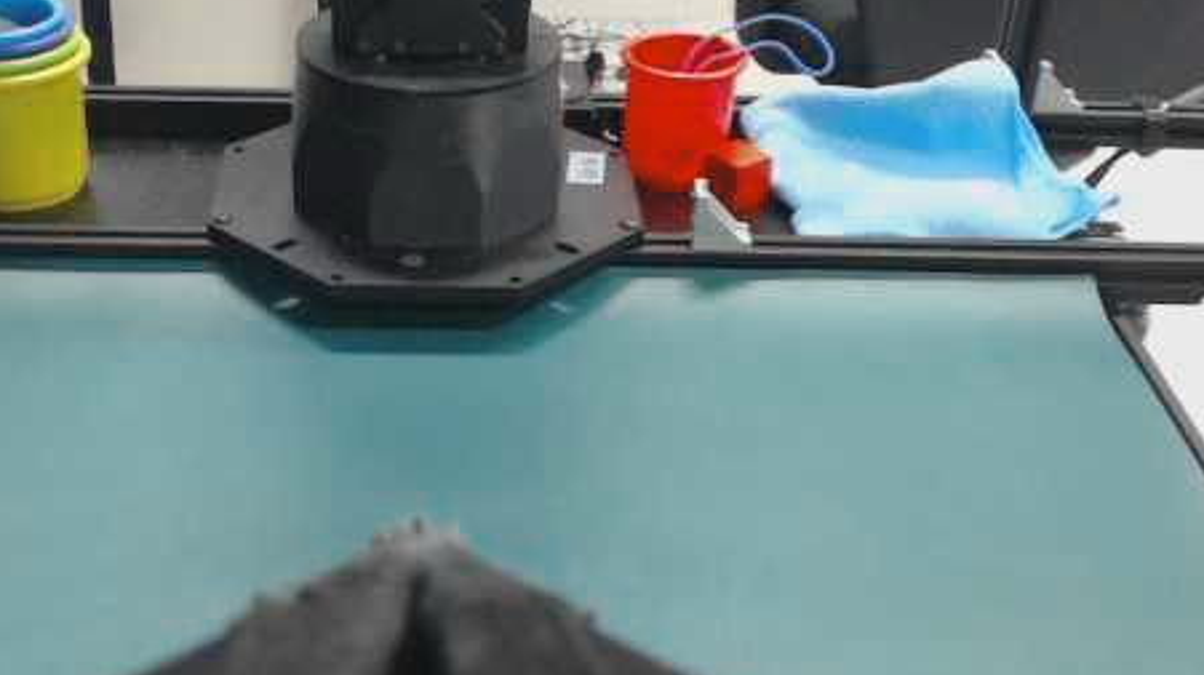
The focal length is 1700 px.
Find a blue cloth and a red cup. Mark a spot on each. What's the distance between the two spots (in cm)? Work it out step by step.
Blue cloth: pixel (911, 153), depth ≈ 98.3 cm
Red cup: pixel (684, 108), depth ≈ 91.8 cm
Difference in the image plane ≈ 14.4 cm
Depth difference = 98.3 - 91.8 = 6.5 cm
Straight-line distance = √(difference in the image plane² + depth difference²) = √(14.4² + 6.5²) = 15.8 cm
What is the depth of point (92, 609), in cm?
60.8
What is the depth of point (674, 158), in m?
0.935
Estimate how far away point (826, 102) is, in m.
0.992
